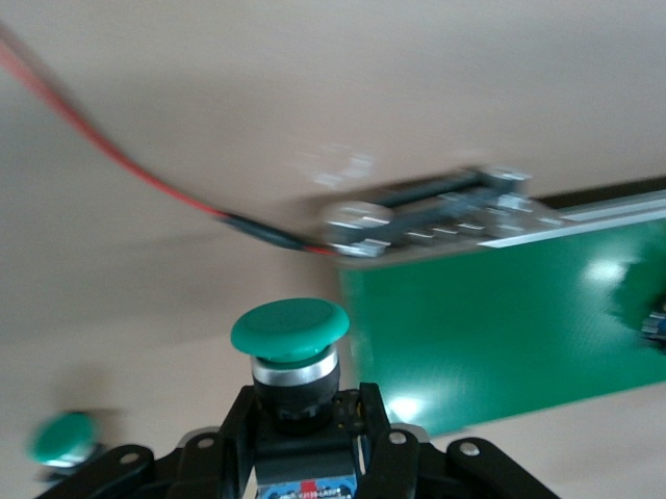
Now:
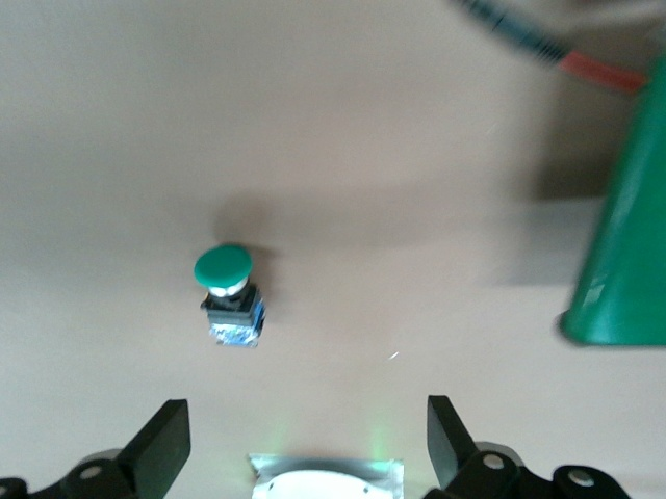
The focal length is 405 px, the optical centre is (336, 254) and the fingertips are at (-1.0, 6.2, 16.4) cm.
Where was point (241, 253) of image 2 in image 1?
[80, 417]
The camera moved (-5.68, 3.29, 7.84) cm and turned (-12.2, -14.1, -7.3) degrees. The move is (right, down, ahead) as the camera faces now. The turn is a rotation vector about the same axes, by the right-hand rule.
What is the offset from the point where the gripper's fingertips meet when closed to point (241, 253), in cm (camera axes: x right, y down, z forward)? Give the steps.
Same point in image 1: (80, 417)
Lens distortion: small, but the point shifts too little to triangulate reliably
Depth ≈ 27.5 cm
Right of the camera = (x − centre x) × depth ÷ focal length = (241 − 336) × 27.5 ÷ 405 = -6.5 cm
Down from the camera = (y − centre y) × depth ÷ focal length = (253 − 254) × 27.5 ÷ 405 = -0.1 cm
Offset = (right, down, depth) − fingertips = (-6.5, -0.1, 27.5) − (-1.0, 6.2, 16.4) = (-5.5, -6.3, 11.1) cm
Would closing now pinch that exact spot? no
